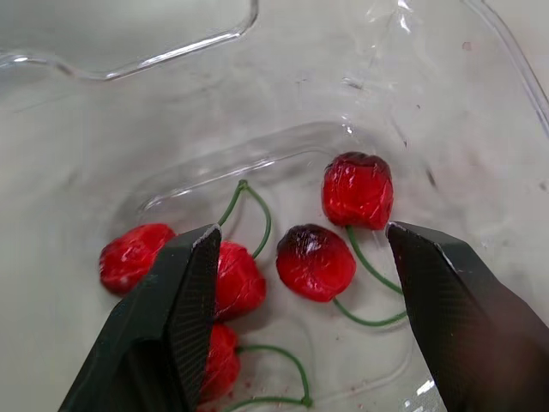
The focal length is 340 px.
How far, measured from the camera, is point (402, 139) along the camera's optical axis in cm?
15.2

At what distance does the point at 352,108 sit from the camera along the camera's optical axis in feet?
0.511

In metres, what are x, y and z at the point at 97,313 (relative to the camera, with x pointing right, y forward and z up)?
(-0.078, 0.143, -0.046)

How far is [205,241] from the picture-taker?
0.279 feet

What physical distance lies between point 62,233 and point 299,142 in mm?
116

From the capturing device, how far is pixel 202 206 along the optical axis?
0.154 meters

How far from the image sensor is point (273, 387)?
138 millimetres

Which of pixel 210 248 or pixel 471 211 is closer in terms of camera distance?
pixel 210 248

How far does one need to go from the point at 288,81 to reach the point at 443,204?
9.0cm

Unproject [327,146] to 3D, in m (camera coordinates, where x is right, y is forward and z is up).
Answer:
(0.023, 0.154, 0.028)

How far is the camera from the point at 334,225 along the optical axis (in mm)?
149

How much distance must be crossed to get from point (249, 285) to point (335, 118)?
8.5 centimetres

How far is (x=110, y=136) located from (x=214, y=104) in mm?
52

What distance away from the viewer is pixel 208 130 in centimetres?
15.7

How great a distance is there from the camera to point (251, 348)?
0.141 m

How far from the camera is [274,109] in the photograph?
0.515ft

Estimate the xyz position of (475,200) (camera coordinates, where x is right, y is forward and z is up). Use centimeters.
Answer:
(8.6, 14.3, 0.3)

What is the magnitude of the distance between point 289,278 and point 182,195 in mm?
63

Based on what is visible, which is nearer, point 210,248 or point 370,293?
point 210,248

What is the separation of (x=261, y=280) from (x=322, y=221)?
0.122ft
